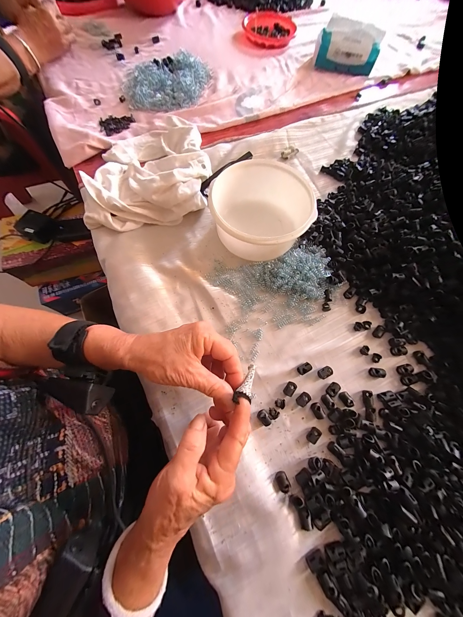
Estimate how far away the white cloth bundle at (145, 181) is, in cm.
41.0
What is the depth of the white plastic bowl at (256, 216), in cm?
34.8
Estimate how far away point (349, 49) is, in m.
0.526
